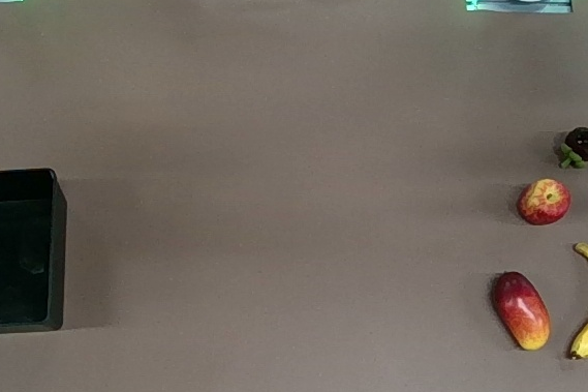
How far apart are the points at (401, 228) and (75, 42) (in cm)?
67.0
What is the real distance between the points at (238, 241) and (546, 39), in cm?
68.0
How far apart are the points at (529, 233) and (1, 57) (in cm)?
96.9
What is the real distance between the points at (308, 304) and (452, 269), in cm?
24.1
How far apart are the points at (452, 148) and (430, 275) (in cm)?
23.5
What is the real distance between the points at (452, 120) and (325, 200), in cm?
27.5
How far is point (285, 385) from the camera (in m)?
1.03
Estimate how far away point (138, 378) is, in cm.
103.5
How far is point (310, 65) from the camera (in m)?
1.21
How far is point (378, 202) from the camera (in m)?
1.13
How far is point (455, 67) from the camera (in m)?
1.21
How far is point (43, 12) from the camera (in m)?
1.25
